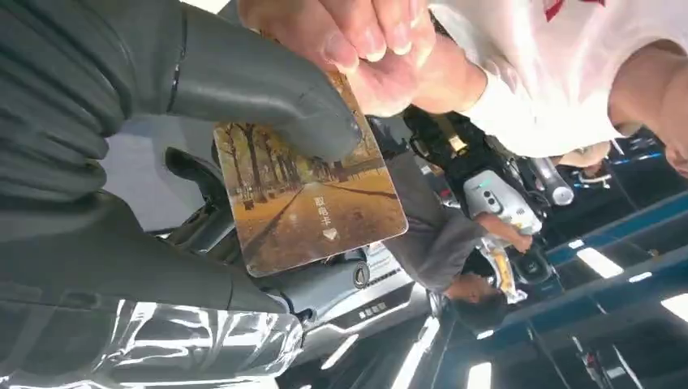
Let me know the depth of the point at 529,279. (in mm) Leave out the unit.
1793
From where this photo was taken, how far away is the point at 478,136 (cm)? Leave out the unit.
179.9
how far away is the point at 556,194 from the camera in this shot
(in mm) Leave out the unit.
1696
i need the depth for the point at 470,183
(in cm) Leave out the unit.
175.8
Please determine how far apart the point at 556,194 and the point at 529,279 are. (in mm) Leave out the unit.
456
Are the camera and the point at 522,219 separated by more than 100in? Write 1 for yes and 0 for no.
0
